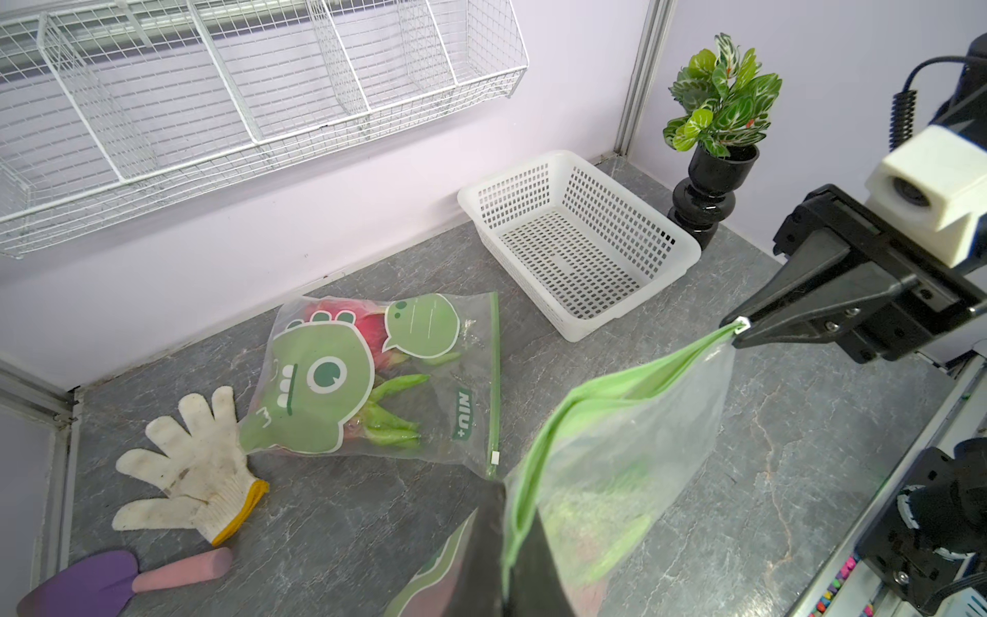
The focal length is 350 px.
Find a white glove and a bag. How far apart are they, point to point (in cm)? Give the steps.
White glove: at (207, 483), depth ≈ 43.5 cm
Bag: at (382, 376), depth ≈ 43.9 cm
Offset across the image ≈ 25.2 cm
Depth offset = 43.9 - 43.5 = 0.4 cm
Straight-line distance = √(offset across the image² + depth offset²) = √(25.2² + 0.4²) = 25.2 cm
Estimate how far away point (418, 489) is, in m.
0.441
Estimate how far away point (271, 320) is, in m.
0.592
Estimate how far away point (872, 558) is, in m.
0.385
